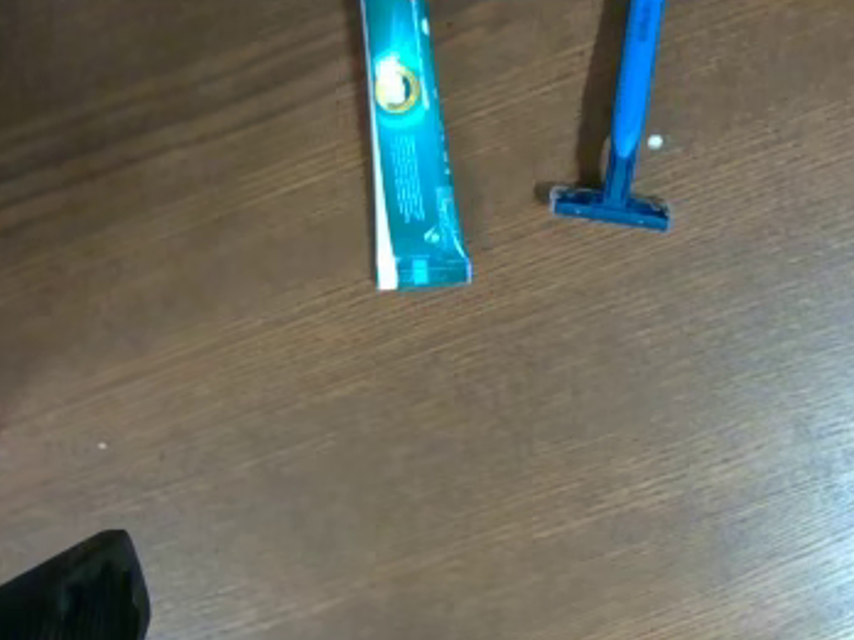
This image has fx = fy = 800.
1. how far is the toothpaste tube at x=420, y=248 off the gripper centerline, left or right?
left by 3.8 cm
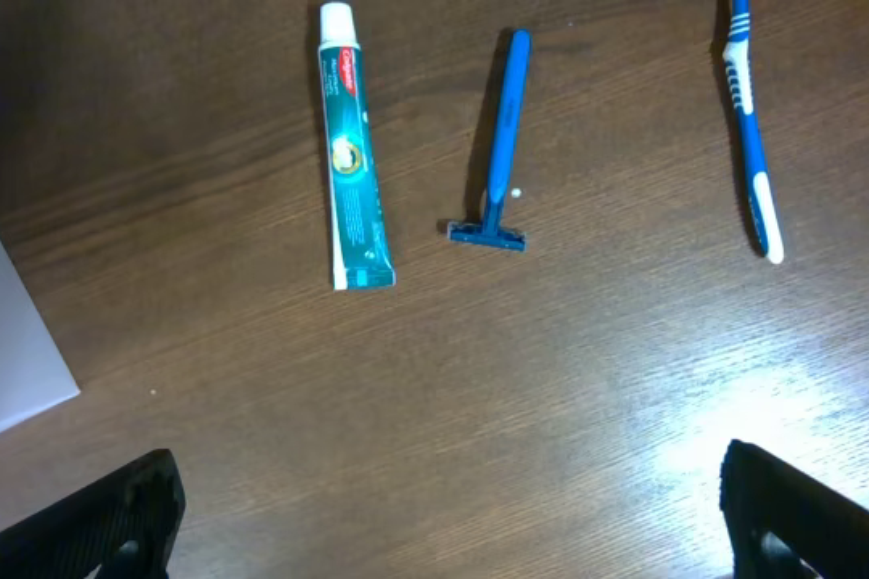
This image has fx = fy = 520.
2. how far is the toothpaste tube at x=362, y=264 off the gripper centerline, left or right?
left by 3.8 cm
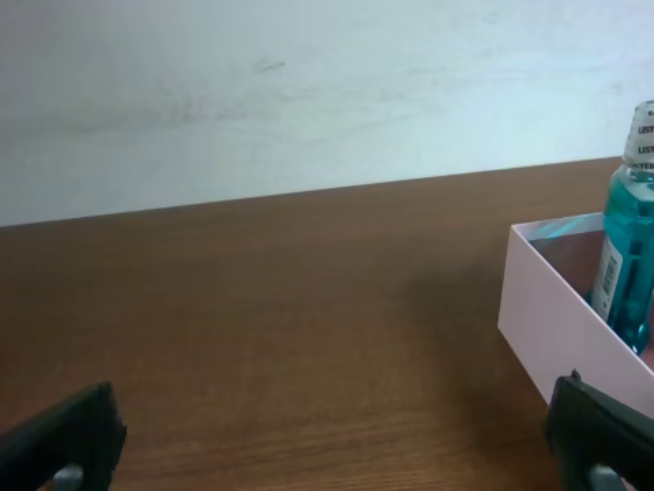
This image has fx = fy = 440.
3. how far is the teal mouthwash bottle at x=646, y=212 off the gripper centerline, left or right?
right by 16.8 cm
